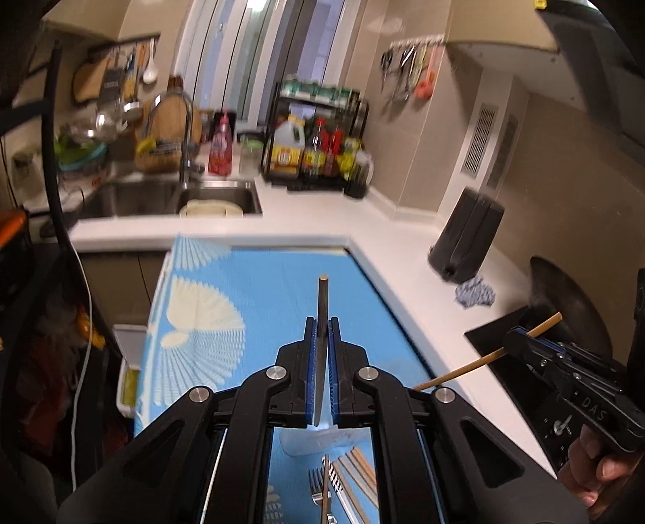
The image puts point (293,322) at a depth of 45.6 centimetres.
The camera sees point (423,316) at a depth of 47.0 centimetres.
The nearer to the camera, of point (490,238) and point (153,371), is point (153,371).
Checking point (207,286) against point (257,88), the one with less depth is point (207,286).
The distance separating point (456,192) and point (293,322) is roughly 77.3 centimetres.
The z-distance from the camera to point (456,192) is 82.3 centimetres.
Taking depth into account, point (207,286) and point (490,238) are 68.6 centimetres apart.
